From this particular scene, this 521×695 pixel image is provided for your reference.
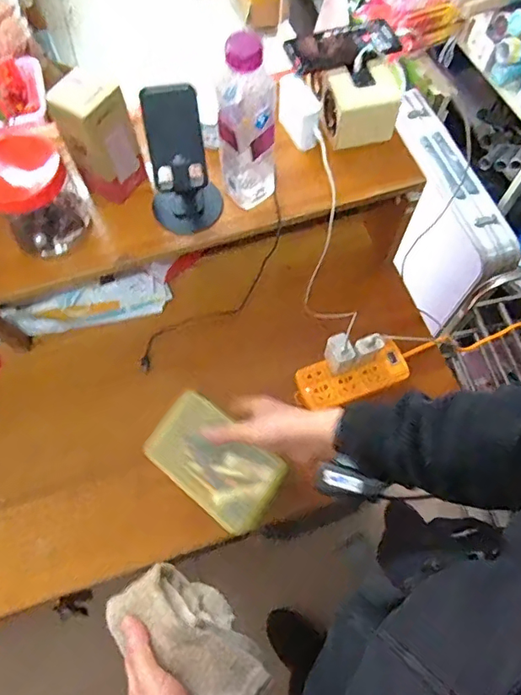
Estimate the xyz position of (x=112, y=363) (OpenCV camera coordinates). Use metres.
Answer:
(-0.237, 0.026, 0.792)

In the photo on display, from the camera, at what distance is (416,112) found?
4.266 feet

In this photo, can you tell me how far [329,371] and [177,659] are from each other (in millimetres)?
443

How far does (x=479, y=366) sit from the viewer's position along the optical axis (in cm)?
126.8

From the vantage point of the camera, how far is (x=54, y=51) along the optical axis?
7.528 feet

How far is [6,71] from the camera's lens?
1468 millimetres

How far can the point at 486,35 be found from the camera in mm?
1175

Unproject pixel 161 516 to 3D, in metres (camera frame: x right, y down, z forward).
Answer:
(-0.143, 0.244, 0.714)

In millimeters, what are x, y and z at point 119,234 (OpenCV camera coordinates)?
(-197, -157, 691)

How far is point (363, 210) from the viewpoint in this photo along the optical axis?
2.494ft

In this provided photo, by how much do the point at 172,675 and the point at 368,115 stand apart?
2.296ft

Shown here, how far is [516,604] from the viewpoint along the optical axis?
0.914ft

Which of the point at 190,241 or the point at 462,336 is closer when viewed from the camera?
the point at 190,241

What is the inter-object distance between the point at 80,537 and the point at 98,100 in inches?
22.34

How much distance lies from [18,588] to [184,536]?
0.739 feet

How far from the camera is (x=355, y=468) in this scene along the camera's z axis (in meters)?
0.534

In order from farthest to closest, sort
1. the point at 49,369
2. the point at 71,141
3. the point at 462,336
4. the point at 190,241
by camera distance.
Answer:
the point at 462,336 → the point at 49,369 → the point at 190,241 → the point at 71,141

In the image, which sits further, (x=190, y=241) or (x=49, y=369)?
(x=49, y=369)

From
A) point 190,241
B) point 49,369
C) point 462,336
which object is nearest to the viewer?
point 190,241

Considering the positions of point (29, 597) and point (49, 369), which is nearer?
point (29, 597)

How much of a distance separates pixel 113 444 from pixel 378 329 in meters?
0.471

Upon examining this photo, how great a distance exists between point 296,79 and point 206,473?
1.881ft

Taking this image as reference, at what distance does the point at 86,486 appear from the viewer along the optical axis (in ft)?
2.363
